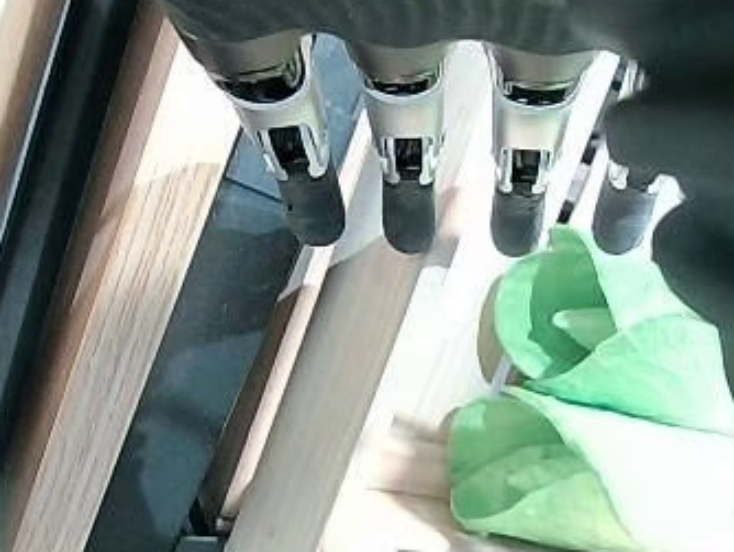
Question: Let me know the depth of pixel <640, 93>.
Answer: The z-distance from the camera to pixel <640, 93> is 2.7 in.

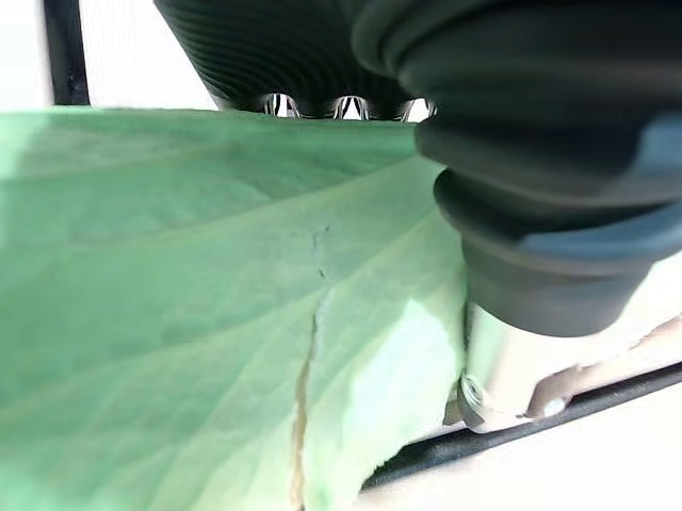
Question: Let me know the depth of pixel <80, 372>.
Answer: The z-distance from the camera to pixel <80, 372> is 2.8 in.

